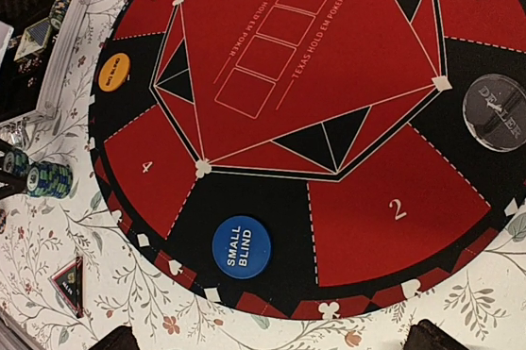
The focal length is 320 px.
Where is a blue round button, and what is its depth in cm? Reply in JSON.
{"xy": [241, 240], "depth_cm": 24.0}
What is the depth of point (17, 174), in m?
0.27
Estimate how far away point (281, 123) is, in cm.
25.1
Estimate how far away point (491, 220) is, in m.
0.19
